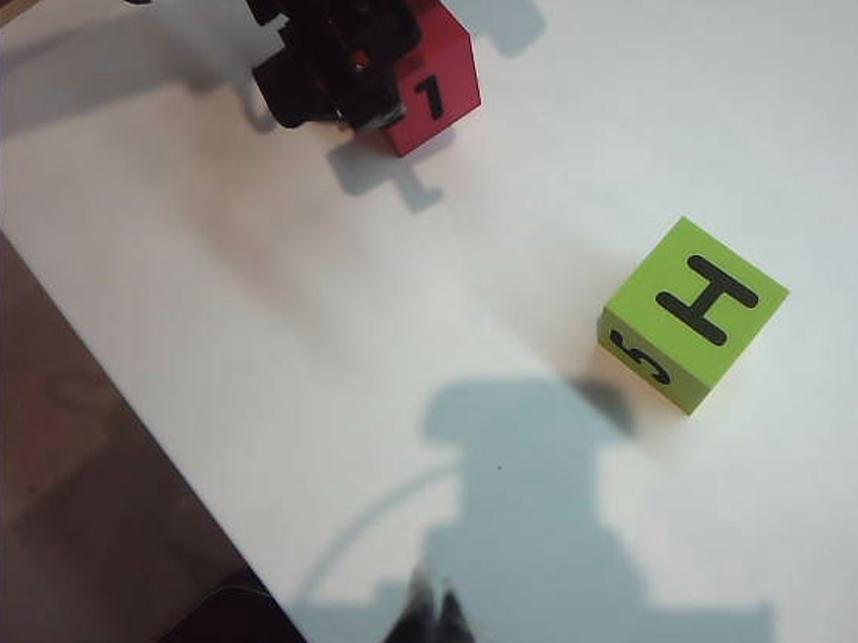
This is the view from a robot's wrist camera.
If the green block located at x=696, y=302 and the red block located at x=436, y=73 traded places, would the green block located at x=696, y=302 then be on the right or left of the red block located at x=436, y=73 in the photo?
a) left
b) right
a)
If the column index for the green block located at x=696, y=302 were accidentally copied from the red block located at x=436, y=73, would it be too small or too large, with columns numbered left to right?
a) too large
b) too small
b)
Which has less clearance from the photo's bottom edge, the red block located at x=436, y=73 or the green block located at x=696, y=302?
a) the green block
b) the red block
a)
If fog creeps into the image from the top edge, which of the red block located at x=436, y=73 or the green block located at x=696, y=302 is swallowed first?
a) the green block
b) the red block
b)
